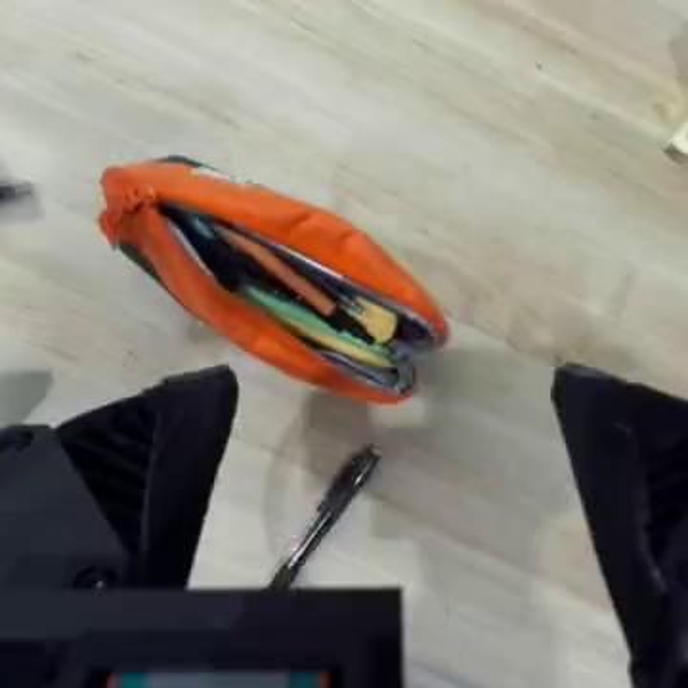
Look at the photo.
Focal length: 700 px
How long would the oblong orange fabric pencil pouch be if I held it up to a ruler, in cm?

21.4 centimetres

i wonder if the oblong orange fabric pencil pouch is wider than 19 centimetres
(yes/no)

No

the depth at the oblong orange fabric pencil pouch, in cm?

42.2 centimetres

